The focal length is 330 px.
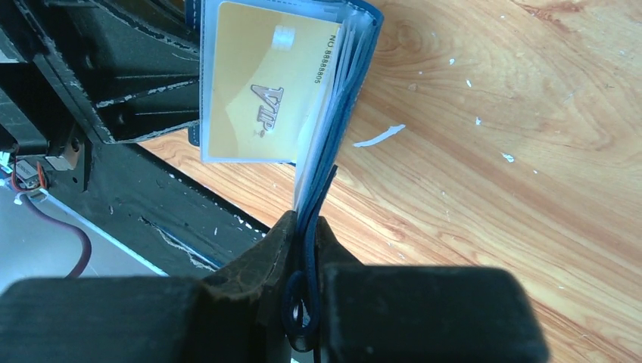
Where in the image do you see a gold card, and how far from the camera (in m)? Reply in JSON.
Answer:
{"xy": [261, 83], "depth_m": 0.150}

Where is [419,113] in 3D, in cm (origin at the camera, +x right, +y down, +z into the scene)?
(5.8, -3.7, 18.3)

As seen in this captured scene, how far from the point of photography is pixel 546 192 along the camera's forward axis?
0.177m

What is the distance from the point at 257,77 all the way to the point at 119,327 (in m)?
0.131

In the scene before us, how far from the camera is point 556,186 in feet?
0.569

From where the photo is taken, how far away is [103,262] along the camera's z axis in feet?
1.213

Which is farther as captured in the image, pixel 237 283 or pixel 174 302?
pixel 237 283

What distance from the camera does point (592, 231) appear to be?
0.580 ft

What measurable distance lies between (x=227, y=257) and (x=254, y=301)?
0.262 metres

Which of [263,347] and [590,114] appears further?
[590,114]

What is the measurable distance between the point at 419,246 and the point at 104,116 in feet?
0.633

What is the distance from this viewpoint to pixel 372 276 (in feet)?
0.112

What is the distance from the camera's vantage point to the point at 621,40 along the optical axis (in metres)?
0.140

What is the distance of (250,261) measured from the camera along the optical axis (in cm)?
8.9

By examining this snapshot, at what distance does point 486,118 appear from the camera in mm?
172

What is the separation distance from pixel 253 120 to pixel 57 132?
8.1 cm

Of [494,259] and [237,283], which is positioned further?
[494,259]

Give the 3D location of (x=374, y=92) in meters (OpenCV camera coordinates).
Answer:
(0.033, -0.050, 0.187)
